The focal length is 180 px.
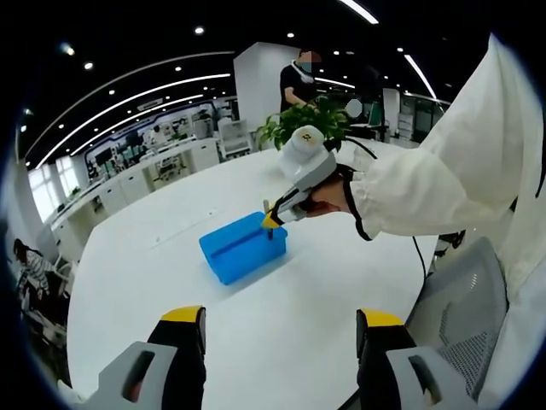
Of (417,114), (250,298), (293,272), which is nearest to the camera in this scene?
(250,298)

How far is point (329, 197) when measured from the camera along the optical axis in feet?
0.829

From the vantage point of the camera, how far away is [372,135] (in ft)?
5.217

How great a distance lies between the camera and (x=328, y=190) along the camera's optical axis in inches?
9.81

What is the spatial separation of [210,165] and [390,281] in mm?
2657

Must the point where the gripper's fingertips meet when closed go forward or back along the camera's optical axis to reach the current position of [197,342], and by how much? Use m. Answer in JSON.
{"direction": "back", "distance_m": 0.049}

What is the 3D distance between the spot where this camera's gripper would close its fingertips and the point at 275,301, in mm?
201

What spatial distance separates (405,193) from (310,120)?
1.745 feet

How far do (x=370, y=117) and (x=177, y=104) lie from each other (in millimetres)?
4862

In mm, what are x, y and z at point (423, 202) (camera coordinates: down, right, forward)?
(-22, 168, 167)

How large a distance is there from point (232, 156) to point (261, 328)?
2686mm

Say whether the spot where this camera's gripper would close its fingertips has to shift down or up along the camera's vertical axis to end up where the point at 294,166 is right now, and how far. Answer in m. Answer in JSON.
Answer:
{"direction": "up", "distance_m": 0.131}

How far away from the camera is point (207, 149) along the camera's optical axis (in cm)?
230.0

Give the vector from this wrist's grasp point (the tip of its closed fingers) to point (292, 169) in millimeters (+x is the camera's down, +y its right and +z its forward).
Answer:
(-127, 9, 121)

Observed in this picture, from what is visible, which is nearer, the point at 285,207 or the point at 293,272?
the point at 285,207

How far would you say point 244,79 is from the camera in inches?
94.35

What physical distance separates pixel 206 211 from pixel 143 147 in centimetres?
478.7

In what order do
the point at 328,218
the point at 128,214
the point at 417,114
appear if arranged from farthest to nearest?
the point at 417,114
the point at 128,214
the point at 328,218

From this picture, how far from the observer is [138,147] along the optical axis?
3294mm

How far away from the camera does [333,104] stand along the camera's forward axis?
1.941 ft

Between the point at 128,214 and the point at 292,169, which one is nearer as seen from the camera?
the point at 292,169

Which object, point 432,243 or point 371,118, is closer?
point 432,243

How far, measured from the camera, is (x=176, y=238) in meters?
0.469

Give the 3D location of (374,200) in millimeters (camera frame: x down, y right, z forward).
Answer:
(-27, 123, 216)

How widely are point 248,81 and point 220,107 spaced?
2.275 m

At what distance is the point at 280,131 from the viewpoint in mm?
666

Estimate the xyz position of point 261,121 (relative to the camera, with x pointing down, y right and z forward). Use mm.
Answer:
(-1626, -349, 2645)
